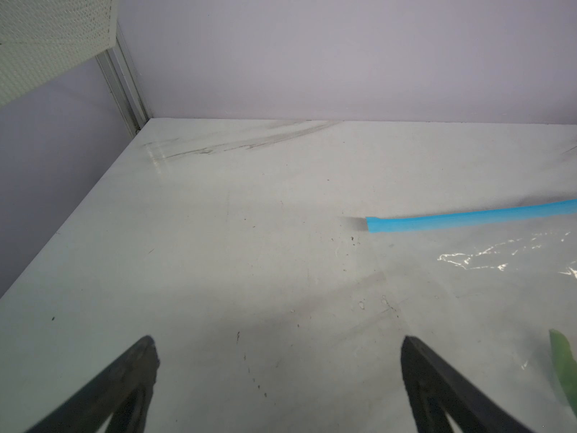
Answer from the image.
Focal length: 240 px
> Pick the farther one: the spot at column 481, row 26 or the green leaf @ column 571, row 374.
The spot at column 481, row 26
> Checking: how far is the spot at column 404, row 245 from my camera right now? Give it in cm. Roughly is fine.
23 centimeters
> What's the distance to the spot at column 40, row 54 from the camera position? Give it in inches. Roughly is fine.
5 inches
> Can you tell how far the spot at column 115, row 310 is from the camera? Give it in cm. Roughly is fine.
19 centimeters
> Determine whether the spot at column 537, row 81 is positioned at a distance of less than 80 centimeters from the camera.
Yes
